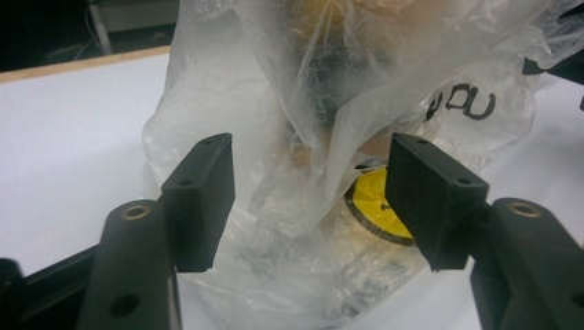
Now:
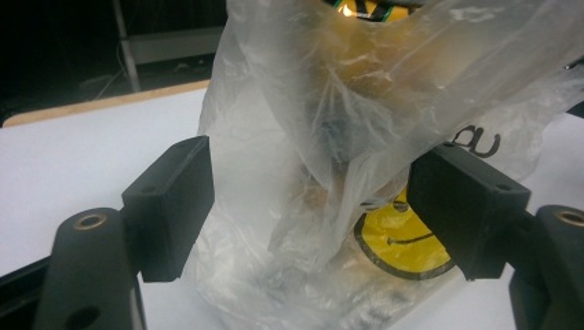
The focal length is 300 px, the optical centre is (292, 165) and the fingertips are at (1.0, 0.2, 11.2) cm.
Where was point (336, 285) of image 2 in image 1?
[328, 252]
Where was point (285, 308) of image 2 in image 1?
[273, 279]
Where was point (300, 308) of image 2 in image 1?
[290, 278]
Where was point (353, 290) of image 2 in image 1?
[346, 259]
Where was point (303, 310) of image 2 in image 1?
[293, 279]
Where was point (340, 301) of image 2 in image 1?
[334, 271]
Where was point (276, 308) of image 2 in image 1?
[262, 280]
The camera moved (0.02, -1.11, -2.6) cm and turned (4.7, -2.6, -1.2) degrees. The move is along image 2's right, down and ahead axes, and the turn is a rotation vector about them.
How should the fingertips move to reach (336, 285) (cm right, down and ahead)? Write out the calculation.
Match in image 1: (328, 252)
Lens distortion: small
With the camera's turn undone = (328, 252) rotated by (-4.7, 2.6, 1.2) degrees = (341, 281)
Parallax in x = 341 - 336 = 5 px, too small to triangulate
Estimated depth: about 22.4 cm
Right of the camera = (x - centre x) * depth / focal length = (336 - 292) * 22.4 / 300 = 3.3 cm
Down from the camera = (y - centre y) * depth / focal length = (285 - 165) * 22.4 / 300 = 9.0 cm
Offset = (right, down, depth) - fingertips = (3.3, 9.0, 22.4) - (1.0, 0.2, 11.2) = (2.3, 8.8, 11.2) cm
Between the fingers? no
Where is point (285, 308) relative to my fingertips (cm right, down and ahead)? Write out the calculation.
Match in image 1: (273, 279)
Lens distortion: small
With the camera's turn undone = (273, 279) rotated by (-4.7, 2.6, 1.2) degrees = (283, 308)
Parallax in x = 283 - 285 = -2 px, too small to triangulate
Estimated depth: about 21.0 cm
Right of the camera = (x - centre x) * depth / focal length = (285 - 292) * 21.0 / 300 = -0.5 cm
Down from the camera = (y - centre y) * depth / focal length = (308 - 165) * 21.0 / 300 = 10.0 cm
Offset = (right, down, depth) - fingertips = (-0.5, 10.0, 21.0) - (1.0, 0.2, 11.2) = (-1.5, 9.8, 9.8) cm
Between the fingers? no
